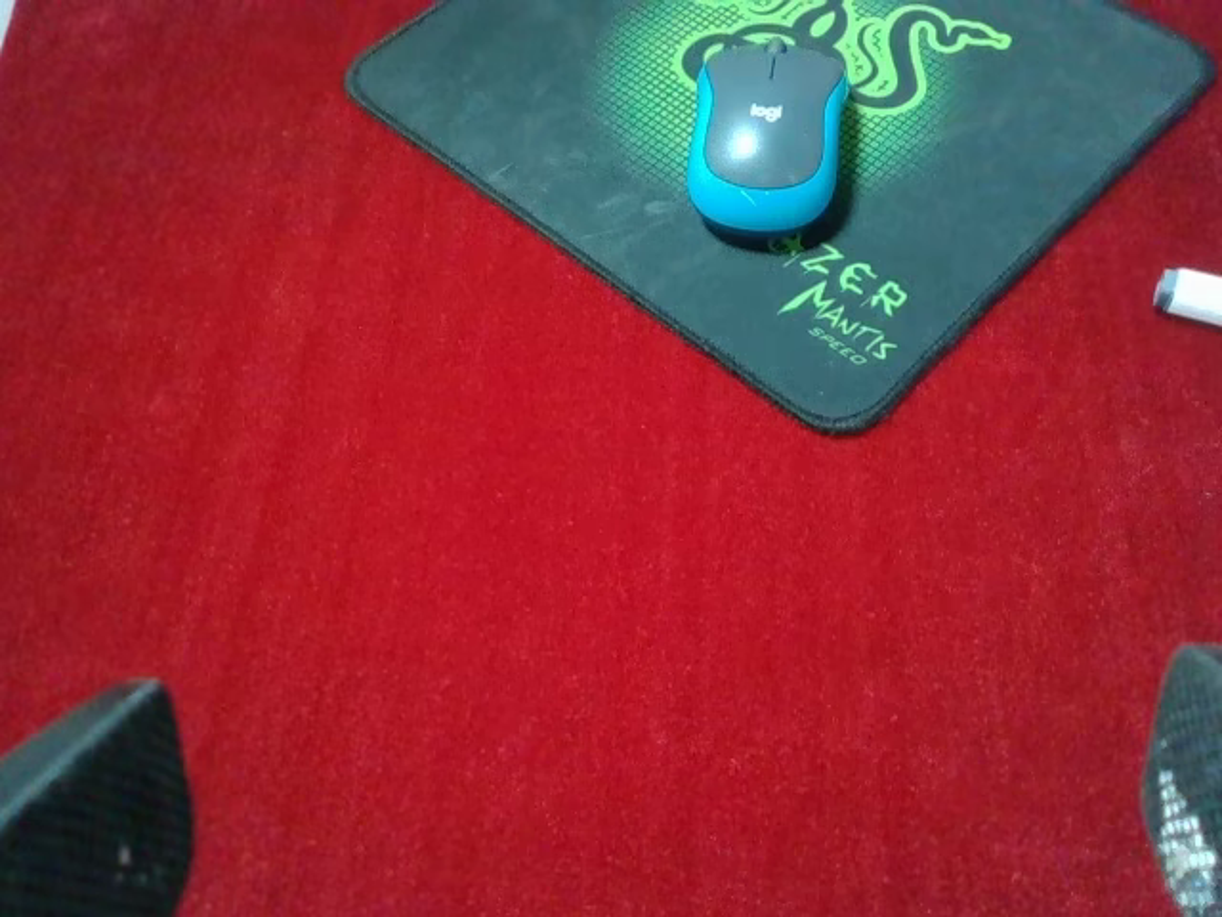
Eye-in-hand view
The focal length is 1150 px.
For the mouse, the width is 5.3 cm.
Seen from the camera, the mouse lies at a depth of 42.3 cm.
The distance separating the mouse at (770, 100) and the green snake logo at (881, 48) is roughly 9.2 cm.
